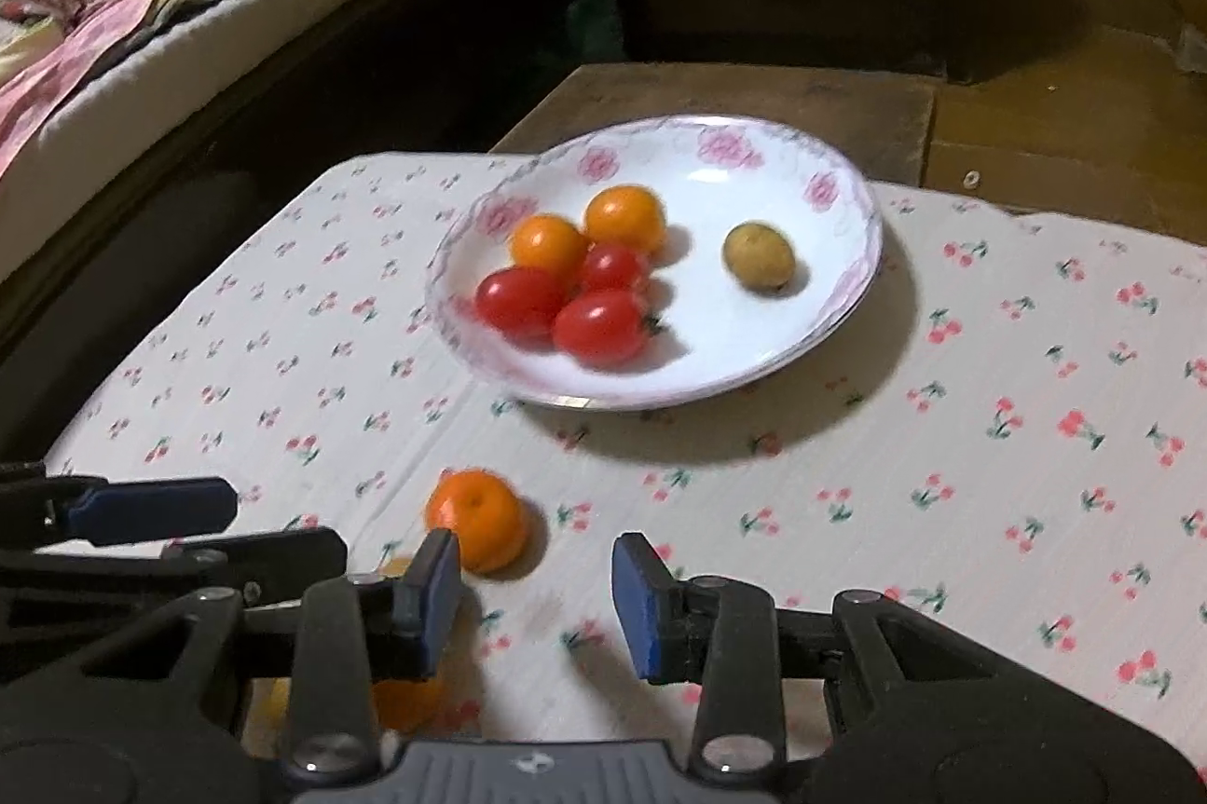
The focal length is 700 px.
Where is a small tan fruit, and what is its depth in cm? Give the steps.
Pixel: (757, 253)
Endpoints: (732, 230), (786, 284)
Size in the image = √((786 − 732)² + (284 − 230)²) = 76 px
Real size ≈ 2.9 cm
Depth = focal length × real size / size in the image = 700 × 2.9 / 76 = 26.7 cm
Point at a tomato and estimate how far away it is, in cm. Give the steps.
Pixel: (601, 330)
Endpoints: (551, 333), (647, 323)
Size in the image = √((647 − 551)² + (333 − 323)²) = 97 px
Real size ≈ 3.6 cm
Depth = focal length × real size / size in the image = 700 × 3.6 / 97 = 26.0 cm
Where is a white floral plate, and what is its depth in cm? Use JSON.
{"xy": [720, 174], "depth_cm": 31.5}
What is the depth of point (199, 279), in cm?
46.7
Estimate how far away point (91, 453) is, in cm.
33.1
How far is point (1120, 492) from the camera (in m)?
0.164
